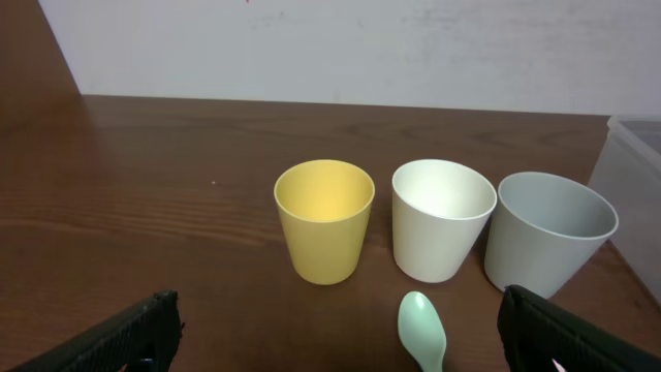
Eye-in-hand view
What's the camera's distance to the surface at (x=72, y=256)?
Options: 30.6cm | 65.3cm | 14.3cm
30.6cm
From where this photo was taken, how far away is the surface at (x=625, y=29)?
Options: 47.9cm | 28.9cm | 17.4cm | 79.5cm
47.9cm
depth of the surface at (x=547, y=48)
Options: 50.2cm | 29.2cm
50.2cm
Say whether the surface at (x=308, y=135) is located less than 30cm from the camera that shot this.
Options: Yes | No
No
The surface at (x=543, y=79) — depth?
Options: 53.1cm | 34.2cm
53.1cm
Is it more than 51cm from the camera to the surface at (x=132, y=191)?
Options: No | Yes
No
